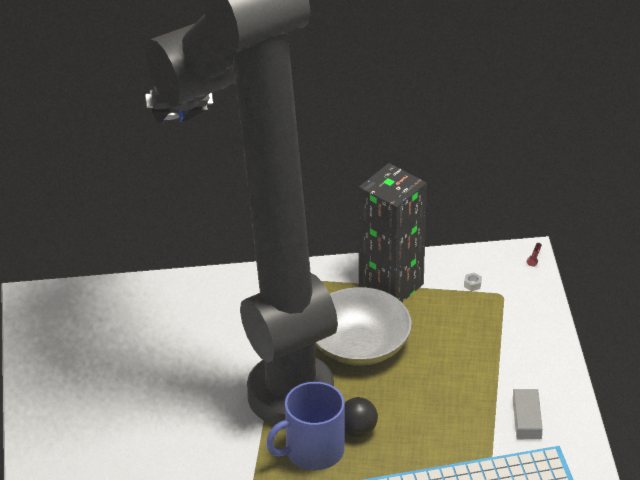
Q1. Give me the range from the camera to the box near (392, 232). (Unit: m)
A1. Around 3.29 m.

Q2. Give me the range from the camera to the mug near (312, 426). (Unit: m)
A2. Around 3.08 m.

Q3. Give me the range from the camera to the nut near (472, 281). (Unit: m)
A3. Around 3.44 m.

Q4. Give me the range from the camera to the point at (223, 261). (Unit: m)
A4. Around 4.54 m.

Q5. Give me the range from the camera to the point at (56, 469). (Unit: m)
A5. Around 3.15 m.

Q6. Give me the range from the camera to the point at (513, 270). (Unit: m)
A6. Around 3.45 m.

Q7. i need the depth for the block near (527, 414)
(Unit: m)
A7. Around 3.19 m.

Q8. How far from the camera would you say the point at (549, 453) is, in m?
A8. Around 3.14 m.

